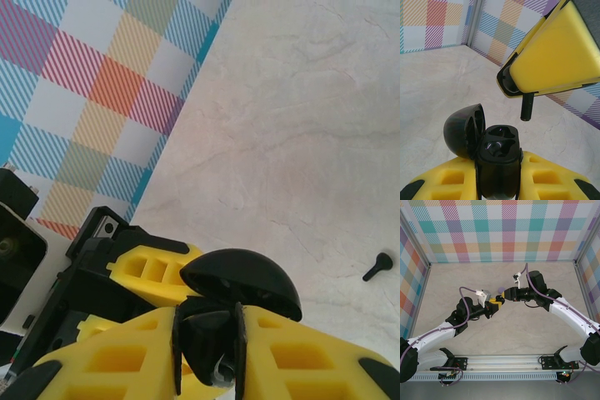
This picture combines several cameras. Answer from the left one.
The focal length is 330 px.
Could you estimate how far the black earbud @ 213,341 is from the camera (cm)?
8.9 cm
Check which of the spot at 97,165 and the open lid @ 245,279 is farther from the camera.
the spot at 97,165
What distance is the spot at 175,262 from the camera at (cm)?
14.5 cm
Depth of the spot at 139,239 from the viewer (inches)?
6.2 in
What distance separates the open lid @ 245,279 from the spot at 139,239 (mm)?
64 mm
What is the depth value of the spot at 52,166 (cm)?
64.0 cm
